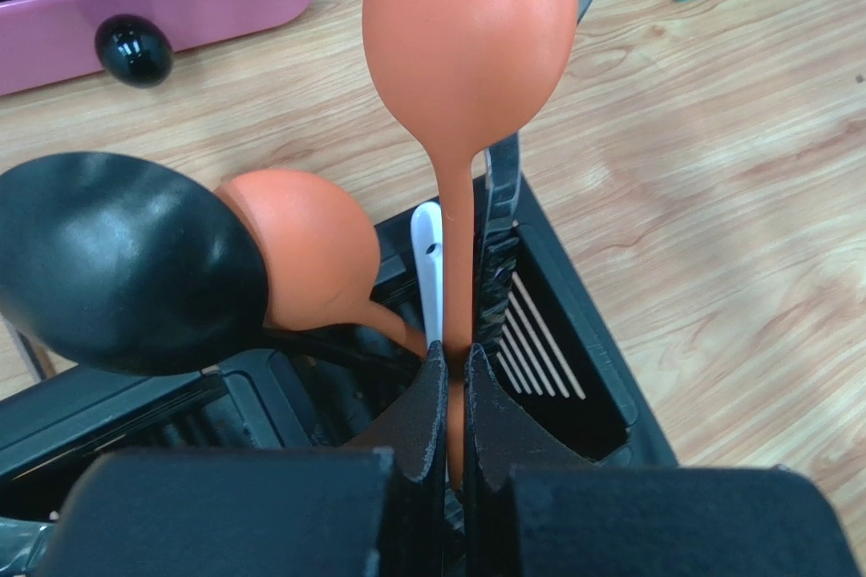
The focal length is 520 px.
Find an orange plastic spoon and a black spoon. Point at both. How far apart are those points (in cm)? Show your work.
Orange plastic spoon: pixel (305, 219), depth ~ 11.3 cm
Black spoon: pixel (116, 261), depth ~ 9.9 cm
Gap across the image ~ 3.4 cm
Depth gap = 11.3 - 9.9 = 1.4 cm
Distance = sqrt(gap across the image**2 + depth gap**2) = sqrt(3.4**2 + 1.4**2) = 3.7 cm
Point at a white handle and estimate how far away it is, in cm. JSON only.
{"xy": [426, 219], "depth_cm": 14.8}
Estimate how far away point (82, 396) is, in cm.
12.5
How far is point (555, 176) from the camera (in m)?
0.309
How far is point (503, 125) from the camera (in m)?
0.110
